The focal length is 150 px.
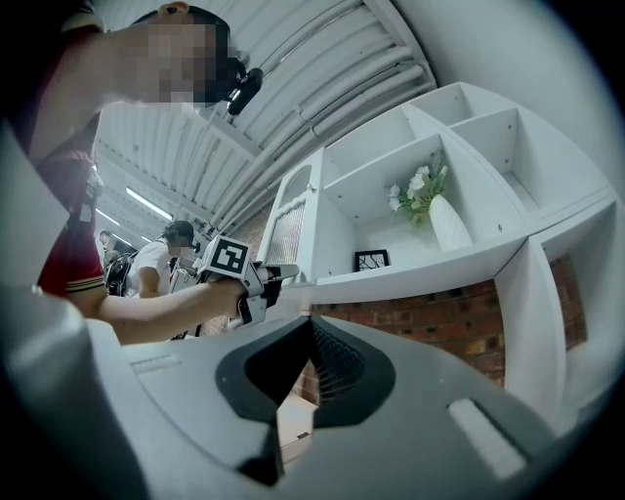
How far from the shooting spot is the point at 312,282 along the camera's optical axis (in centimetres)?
31.7

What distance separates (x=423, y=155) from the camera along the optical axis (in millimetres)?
312

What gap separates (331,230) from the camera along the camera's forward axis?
43.9 centimetres

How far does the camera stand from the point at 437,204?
295 millimetres

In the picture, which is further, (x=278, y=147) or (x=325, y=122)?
(x=278, y=147)

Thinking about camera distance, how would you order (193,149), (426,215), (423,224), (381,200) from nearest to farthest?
(426,215)
(423,224)
(381,200)
(193,149)

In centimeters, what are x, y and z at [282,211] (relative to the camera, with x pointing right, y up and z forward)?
(-12.6, 14.5, 58.1)

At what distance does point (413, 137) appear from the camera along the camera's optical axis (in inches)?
18.64

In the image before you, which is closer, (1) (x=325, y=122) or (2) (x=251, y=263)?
(2) (x=251, y=263)

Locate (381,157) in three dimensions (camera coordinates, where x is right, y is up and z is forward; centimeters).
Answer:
(18.7, 24.8, 35.1)

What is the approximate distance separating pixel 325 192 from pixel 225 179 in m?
2.19

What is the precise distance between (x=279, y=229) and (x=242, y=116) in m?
1.60

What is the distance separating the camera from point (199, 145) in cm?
141.4

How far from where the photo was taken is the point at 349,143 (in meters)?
0.58

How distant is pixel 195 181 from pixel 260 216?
146.3 centimetres

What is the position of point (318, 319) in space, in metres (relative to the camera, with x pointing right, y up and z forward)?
(0.004, -0.052, 0.099)

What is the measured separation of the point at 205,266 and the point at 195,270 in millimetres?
2716

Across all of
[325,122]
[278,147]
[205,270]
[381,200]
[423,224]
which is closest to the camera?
[205,270]

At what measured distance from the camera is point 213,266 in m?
0.20

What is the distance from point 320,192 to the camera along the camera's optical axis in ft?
1.51

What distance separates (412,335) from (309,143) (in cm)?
142.9

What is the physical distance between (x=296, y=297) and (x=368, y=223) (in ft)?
1.31

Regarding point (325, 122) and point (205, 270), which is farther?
point (325, 122)
